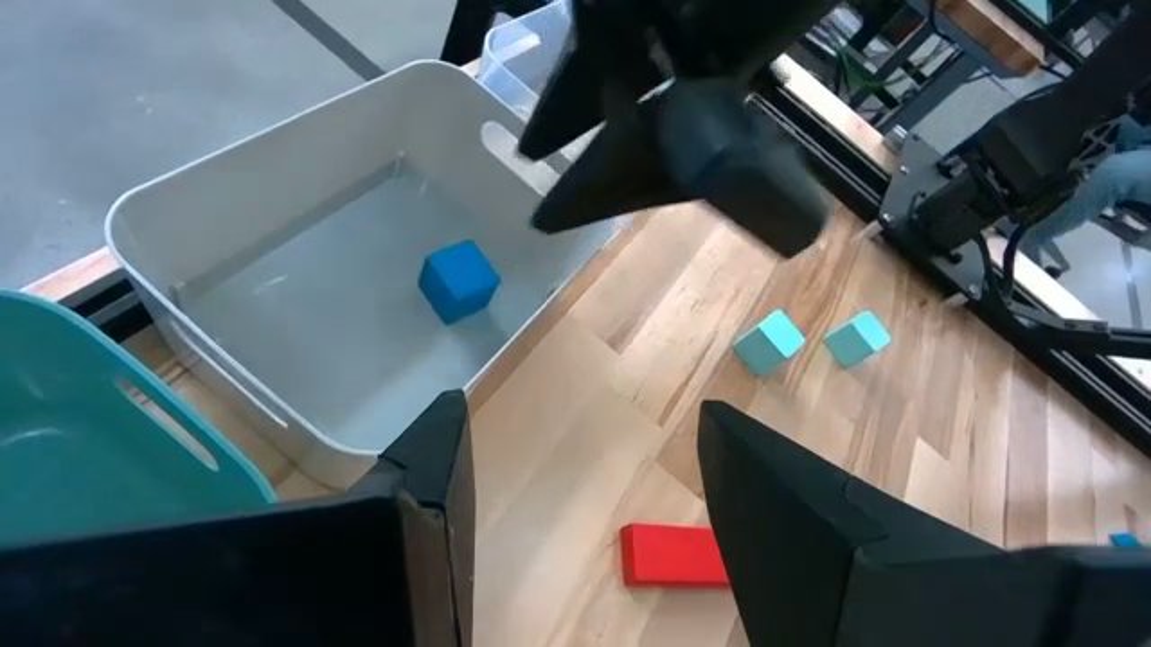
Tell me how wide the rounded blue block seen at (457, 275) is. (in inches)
1.5 inches
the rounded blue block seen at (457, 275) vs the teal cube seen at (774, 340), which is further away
The teal cube
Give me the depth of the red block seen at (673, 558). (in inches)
11.7 inches
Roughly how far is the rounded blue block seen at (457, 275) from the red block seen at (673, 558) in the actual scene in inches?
7.2 inches
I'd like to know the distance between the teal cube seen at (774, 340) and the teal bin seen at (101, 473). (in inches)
14.1 inches
